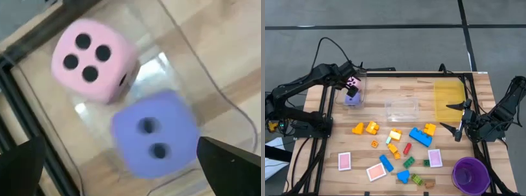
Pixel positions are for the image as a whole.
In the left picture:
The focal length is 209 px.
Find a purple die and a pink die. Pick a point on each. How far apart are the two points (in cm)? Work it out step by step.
Purple die: at (155, 135), depth: about 20.6 cm
Pink die: at (94, 52), depth: about 21.5 cm
Difference across the image: about 10.4 cm
Depth difference = 21.5 - 20.6 = 0.9 cm
Total distance = sqrt(difference across the image^2 + depth difference^2) = sqrt(10.4^2 + 0.9^2) = 10.4 cm
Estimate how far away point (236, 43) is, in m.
0.26
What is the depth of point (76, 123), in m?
0.31
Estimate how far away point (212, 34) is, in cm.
27.0
